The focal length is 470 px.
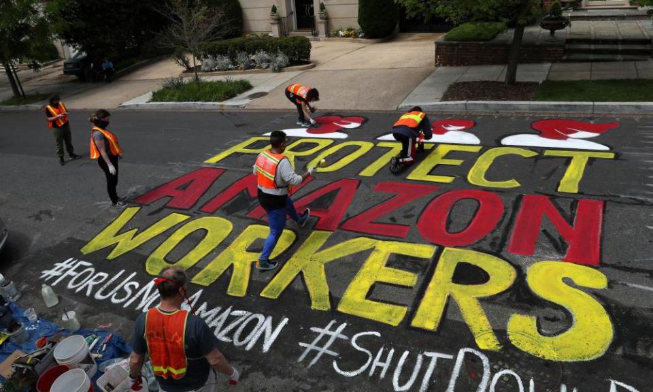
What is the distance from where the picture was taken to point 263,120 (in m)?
13.1

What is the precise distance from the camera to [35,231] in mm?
8070

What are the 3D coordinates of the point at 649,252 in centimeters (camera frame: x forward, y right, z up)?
(556, 382, -66)

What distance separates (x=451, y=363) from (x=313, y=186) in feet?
15.4

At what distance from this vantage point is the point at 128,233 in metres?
7.64

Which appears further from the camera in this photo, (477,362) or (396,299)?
(396,299)

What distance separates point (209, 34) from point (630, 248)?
70.9 feet

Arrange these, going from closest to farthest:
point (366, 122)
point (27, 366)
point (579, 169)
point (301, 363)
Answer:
point (27, 366), point (301, 363), point (579, 169), point (366, 122)

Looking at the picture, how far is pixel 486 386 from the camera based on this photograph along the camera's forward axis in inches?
160

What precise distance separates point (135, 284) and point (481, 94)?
31.4 feet

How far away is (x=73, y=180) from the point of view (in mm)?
10258

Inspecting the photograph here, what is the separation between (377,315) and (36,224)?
6.62 metres

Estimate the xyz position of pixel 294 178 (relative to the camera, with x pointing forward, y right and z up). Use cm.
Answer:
(579, -39, 21)

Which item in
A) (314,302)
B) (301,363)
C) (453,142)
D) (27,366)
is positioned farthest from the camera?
(453,142)

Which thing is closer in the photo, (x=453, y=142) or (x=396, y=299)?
(x=396, y=299)

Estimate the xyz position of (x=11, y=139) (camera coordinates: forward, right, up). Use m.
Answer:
(14.53, -9.74, 1.76)

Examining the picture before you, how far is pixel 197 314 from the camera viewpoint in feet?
18.0

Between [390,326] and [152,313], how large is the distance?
255cm

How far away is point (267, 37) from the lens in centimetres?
1998

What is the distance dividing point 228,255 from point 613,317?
4688 mm

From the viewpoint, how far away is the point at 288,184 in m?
5.87

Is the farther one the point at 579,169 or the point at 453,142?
the point at 453,142

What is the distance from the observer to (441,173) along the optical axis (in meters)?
8.32
